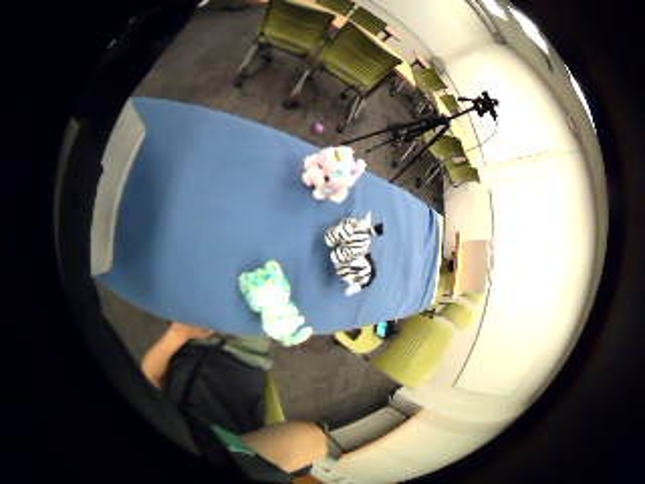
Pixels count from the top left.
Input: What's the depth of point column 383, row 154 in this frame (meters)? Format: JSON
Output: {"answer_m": 1.60}
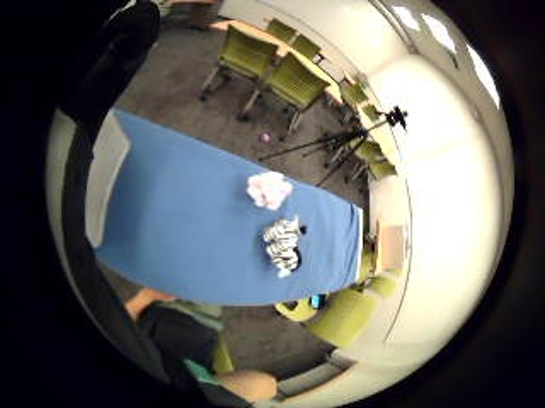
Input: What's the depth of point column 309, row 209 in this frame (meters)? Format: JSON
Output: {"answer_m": 0.49}
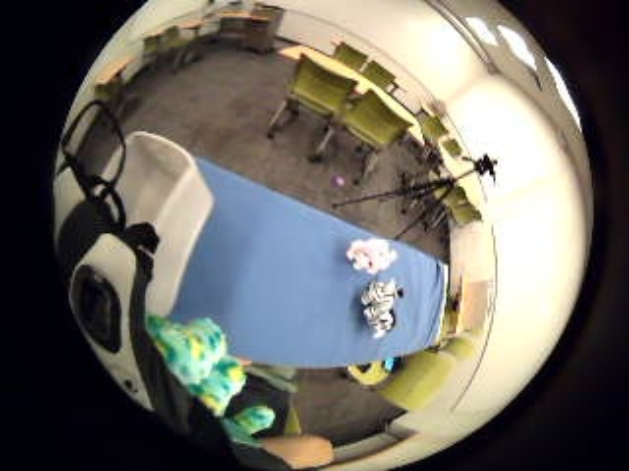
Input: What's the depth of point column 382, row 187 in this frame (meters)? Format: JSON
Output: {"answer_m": 1.84}
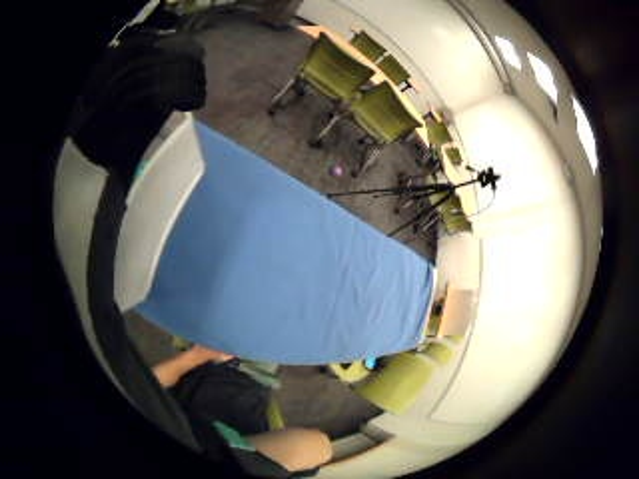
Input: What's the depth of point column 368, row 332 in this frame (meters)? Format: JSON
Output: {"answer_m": 0.44}
